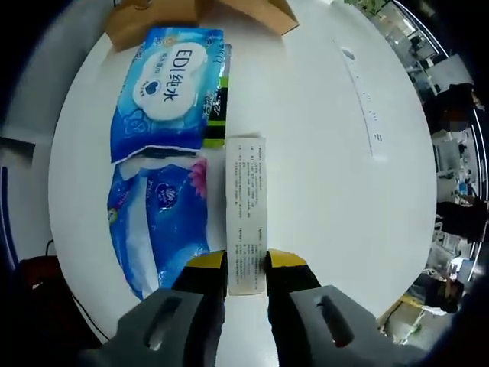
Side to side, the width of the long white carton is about three centimetres.
